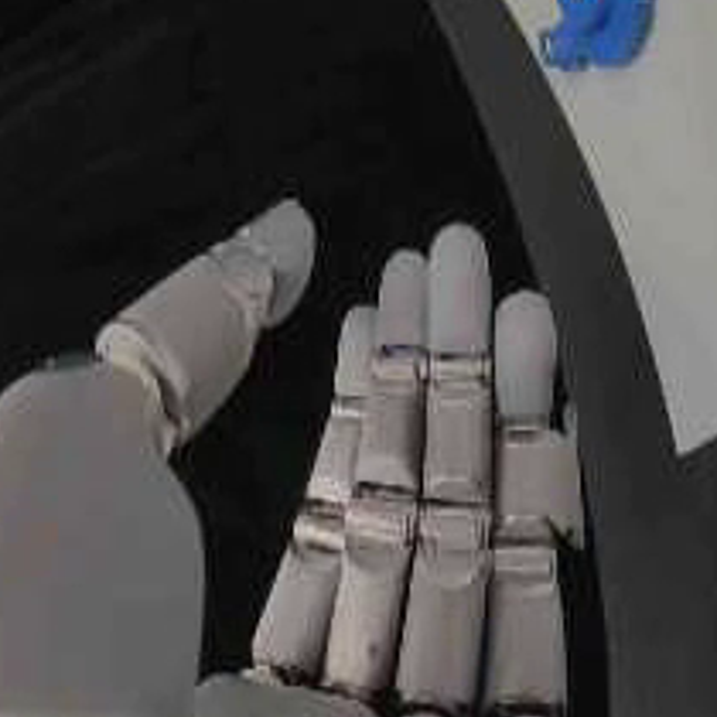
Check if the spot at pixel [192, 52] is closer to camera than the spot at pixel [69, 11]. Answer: yes
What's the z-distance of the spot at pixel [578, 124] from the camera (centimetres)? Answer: about 22.6 cm
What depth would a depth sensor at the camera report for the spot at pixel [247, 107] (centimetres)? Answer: about 84.8 cm
